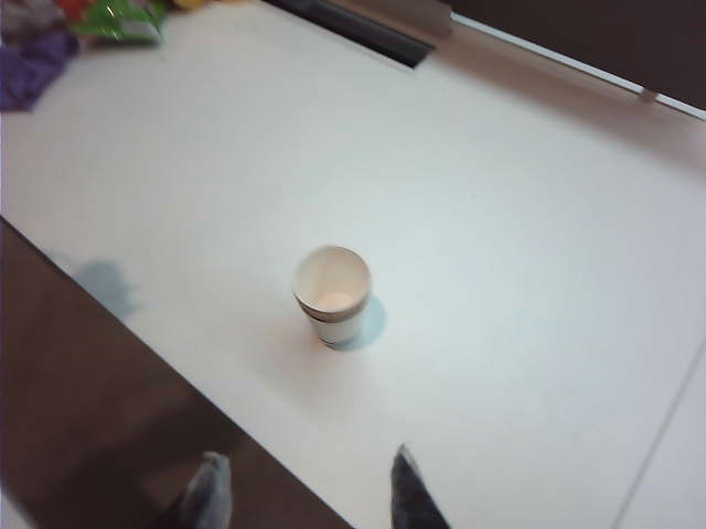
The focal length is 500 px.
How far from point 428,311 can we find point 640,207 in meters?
0.308

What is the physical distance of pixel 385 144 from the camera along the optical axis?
0.708 meters

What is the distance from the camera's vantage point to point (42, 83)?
79.2 centimetres

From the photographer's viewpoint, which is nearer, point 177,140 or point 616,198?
point 616,198

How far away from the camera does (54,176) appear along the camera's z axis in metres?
0.700

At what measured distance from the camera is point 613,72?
72.4 cm

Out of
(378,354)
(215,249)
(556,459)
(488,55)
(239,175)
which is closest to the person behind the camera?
(556,459)

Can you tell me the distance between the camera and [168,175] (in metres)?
0.693

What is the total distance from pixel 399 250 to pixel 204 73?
459 millimetres

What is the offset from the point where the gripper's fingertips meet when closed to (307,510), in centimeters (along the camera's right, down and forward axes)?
(-3.9, 19.3, 37.1)

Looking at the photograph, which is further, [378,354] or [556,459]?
[378,354]

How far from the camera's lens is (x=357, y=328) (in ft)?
1.728

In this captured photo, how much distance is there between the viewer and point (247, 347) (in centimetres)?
55.0

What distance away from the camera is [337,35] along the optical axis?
33.38 inches

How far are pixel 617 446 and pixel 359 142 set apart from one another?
19.09 inches

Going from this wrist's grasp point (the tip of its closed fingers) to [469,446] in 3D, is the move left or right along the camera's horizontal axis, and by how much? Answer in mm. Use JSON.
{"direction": "right", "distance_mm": 115}

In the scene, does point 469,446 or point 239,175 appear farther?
point 239,175

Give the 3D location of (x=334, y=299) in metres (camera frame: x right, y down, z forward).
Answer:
(-0.026, 0.039, 0.536)

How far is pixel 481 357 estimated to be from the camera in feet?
1.754

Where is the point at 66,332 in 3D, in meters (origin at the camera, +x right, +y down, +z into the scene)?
(-0.334, 0.079, 0.575)

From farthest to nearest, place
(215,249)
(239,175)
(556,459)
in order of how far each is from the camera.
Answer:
(239,175) > (215,249) > (556,459)

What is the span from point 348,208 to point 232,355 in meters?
0.235

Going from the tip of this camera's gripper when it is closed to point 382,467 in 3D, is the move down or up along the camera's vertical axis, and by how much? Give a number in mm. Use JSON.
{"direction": "down", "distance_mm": 158}

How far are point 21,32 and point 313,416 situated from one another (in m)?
0.791

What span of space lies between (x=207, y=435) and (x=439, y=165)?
44.0cm

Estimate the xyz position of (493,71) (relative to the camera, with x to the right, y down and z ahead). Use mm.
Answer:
(208, -298, 781)

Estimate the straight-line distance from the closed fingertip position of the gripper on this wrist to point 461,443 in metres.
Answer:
0.430
